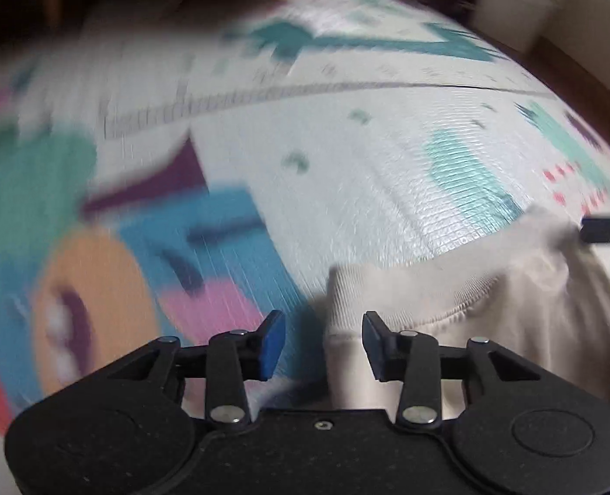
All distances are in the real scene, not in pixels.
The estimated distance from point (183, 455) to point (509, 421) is 62 millimetres.
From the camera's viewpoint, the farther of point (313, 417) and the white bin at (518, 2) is the white bin at (518, 2).
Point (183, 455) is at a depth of 46 millimetres.
